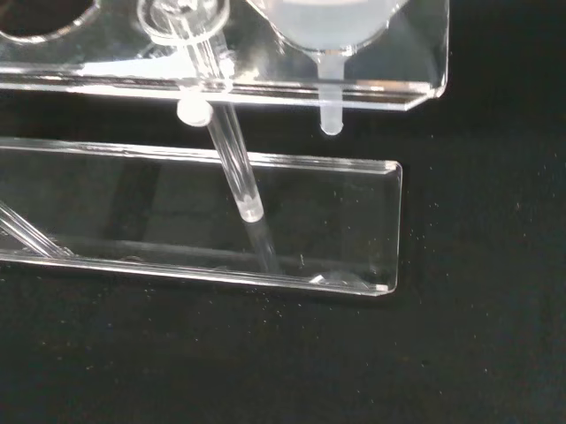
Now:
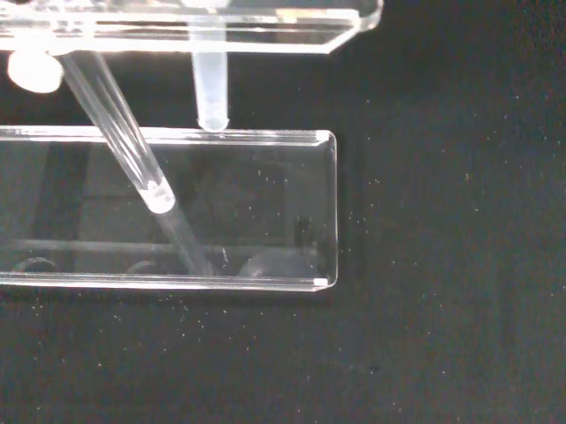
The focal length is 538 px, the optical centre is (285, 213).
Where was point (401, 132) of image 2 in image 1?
[460, 164]
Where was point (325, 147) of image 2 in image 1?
[392, 175]
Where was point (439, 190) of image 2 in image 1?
[490, 215]
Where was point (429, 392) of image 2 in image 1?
[472, 387]
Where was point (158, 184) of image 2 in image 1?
[253, 197]
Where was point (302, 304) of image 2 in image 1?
[366, 304]
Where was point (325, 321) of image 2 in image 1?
[385, 320]
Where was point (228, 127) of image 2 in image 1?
[309, 154]
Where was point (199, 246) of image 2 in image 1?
[281, 250]
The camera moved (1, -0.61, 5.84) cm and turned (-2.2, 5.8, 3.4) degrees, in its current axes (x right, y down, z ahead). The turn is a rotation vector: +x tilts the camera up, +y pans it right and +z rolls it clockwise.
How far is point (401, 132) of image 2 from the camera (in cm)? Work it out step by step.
Match in image 1: (460, 164)
Lens distortion: small
Corrected for the turn = (460, 164) rotated by (2.2, -5.8, -3.4) degrees = (398, 136)
Shift in y = 136 - 132 = 4 px, too small to triangulate
Depth ≈ 32.8 cm
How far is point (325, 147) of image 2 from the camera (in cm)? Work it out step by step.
Match in image 1: (392, 175)
Lens distortion: small
Corrected for the turn = (392, 175) rotated by (2.2, -5.8, -3.4) degrees = (334, 150)
Shift in x = 334 - 325 = 9 px, too small to triangulate
Depth ≈ 32.2 cm
